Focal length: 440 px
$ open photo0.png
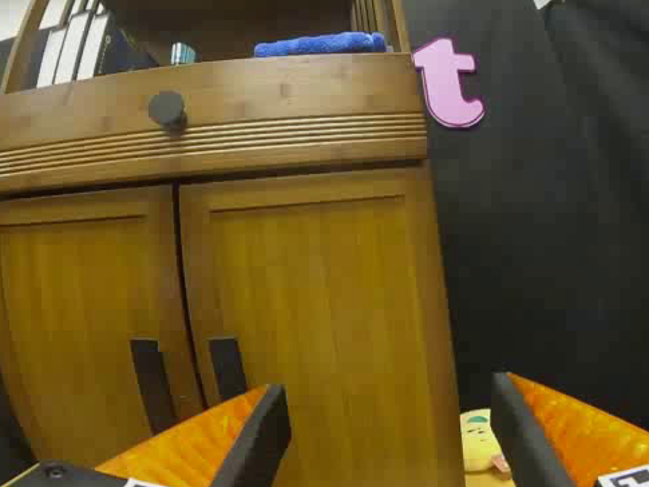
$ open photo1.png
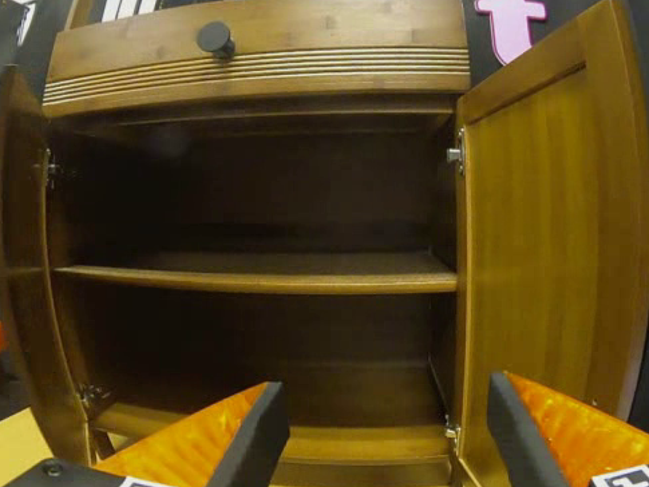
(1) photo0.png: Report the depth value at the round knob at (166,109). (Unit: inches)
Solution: 16.3 inches
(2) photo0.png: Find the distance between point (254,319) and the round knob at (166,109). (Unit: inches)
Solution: 10.6 inches
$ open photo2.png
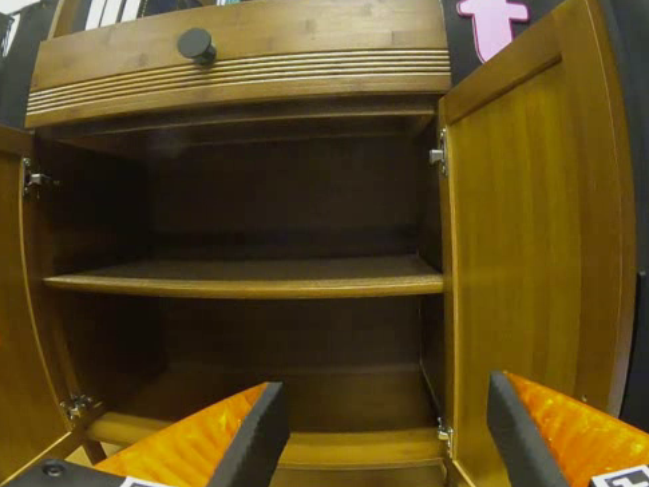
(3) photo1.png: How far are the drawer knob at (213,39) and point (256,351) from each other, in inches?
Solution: 28.6 inches
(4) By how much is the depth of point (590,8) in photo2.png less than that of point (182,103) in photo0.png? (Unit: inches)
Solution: 10.2 inches
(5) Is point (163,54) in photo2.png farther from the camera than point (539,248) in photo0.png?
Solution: no
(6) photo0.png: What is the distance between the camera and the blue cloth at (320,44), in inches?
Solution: 19.9 inches
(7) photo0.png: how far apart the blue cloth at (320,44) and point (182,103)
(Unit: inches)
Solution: 8.4 inches
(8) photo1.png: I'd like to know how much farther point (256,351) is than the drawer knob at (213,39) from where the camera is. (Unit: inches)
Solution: 19.7 inches
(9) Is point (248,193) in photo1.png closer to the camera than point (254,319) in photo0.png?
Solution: no
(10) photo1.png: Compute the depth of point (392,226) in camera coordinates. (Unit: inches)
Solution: 34.4 inches
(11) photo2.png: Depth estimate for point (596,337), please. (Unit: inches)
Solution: 7.4 inches
